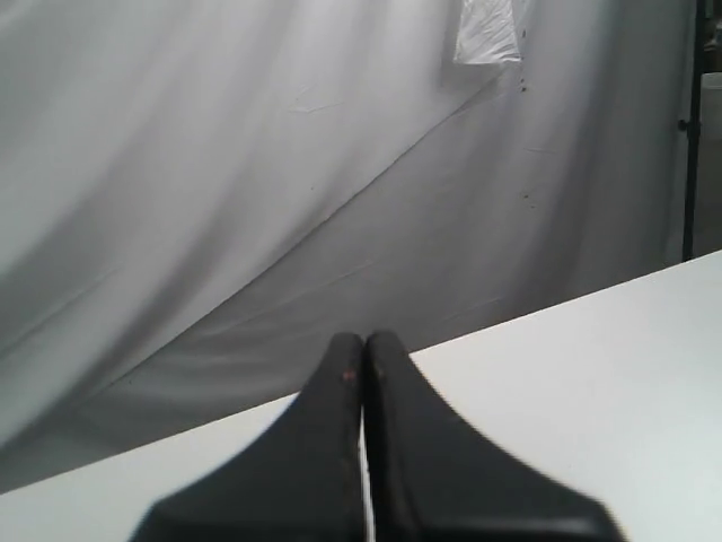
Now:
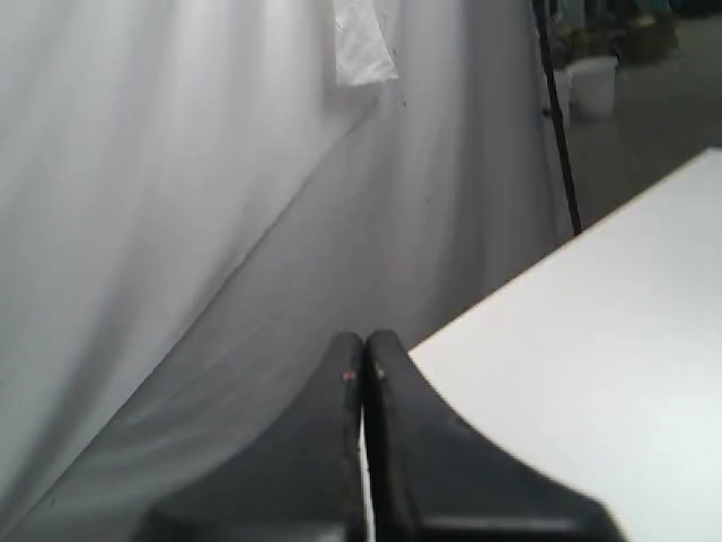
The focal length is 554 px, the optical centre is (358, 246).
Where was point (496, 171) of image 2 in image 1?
[611, 176]
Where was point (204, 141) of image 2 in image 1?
[315, 99]
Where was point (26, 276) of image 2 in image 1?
[143, 191]
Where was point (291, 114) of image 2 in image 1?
[402, 85]
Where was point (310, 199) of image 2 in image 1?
[405, 170]
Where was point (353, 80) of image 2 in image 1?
[471, 60]
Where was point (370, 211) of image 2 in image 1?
[463, 193]
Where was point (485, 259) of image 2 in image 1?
[576, 264]
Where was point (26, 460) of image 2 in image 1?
[118, 343]
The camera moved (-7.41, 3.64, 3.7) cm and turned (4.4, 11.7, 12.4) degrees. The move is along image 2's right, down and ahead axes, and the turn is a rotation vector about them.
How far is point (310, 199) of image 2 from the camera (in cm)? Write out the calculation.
In image 1: (405, 170)
Lens distortion: small
Corrected for the turn = (405, 170) rotated by (-4.4, -11.7, -12.4) degrees = (279, 216)
Disparity in x = 279 − 310 = -31 px
Pixels from centre = 279 − 358 = -79 px
Depth = (focal length × move right − pixels from centre × move ahead) / disparity = (554 × (-7.41) − (-79) × 3.7) / (-31) = (-4105.14 − (-292.3)) / (-31) = -3812.84 / (-31) = 123.0 cm
